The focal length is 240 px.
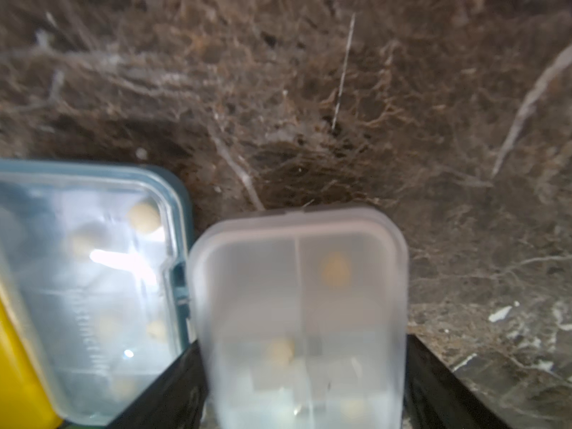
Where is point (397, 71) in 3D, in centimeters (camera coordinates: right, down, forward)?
(3.7, -4.4, 7.7)

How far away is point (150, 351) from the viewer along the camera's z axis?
3.86 inches

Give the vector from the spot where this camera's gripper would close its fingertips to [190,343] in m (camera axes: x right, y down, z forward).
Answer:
(-0.045, -0.004, 0.002)

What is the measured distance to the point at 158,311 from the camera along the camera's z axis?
3.64 inches

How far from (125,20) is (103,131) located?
0.113ft

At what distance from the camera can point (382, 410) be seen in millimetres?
91

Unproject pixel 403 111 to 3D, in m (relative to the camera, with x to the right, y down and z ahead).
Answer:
(0.042, -0.034, 0.081)

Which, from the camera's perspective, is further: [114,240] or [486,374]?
[486,374]

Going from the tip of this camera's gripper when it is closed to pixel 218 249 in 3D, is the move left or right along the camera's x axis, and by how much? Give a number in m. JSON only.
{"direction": "left", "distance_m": 0.031}

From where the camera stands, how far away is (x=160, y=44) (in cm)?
8.0

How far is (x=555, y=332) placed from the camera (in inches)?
4.37

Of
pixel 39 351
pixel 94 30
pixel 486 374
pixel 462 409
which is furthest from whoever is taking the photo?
pixel 486 374

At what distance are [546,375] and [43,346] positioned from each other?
0.241 meters

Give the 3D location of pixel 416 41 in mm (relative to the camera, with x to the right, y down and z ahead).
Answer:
(42, -52, 73)

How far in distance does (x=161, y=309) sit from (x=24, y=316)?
0.164ft

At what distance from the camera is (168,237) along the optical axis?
0.083 m

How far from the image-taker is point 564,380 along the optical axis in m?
0.123

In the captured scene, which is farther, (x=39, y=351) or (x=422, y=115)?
(x=39, y=351)

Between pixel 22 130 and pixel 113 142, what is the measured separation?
0.102ft

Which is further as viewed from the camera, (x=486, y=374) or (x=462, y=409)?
(x=486, y=374)

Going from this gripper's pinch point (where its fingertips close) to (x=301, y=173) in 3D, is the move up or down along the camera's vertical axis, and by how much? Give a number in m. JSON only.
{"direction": "up", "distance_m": 0.065}

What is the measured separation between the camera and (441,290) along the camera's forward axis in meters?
0.106

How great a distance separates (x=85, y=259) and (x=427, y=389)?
0.121 meters

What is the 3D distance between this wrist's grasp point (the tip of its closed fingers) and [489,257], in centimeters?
8.8

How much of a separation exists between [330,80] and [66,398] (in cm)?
16.3

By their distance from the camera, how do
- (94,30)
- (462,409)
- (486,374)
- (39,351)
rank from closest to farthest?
(462,409) → (94,30) → (39,351) → (486,374)

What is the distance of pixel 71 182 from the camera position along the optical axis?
0.258 ft
